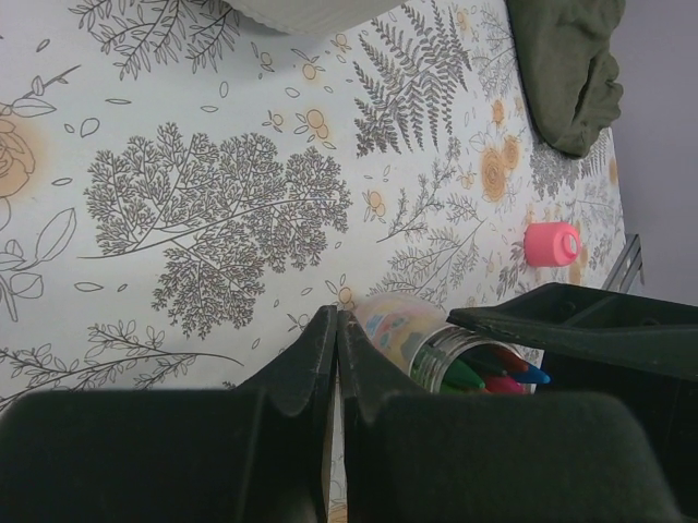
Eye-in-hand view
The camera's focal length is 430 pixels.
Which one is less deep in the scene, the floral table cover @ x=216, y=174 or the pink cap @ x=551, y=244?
The floral table cover, it seems.
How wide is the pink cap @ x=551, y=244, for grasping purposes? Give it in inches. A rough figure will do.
Maybe 2 inches.
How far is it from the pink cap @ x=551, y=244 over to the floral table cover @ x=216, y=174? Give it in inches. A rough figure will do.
I'd say 12 inches.
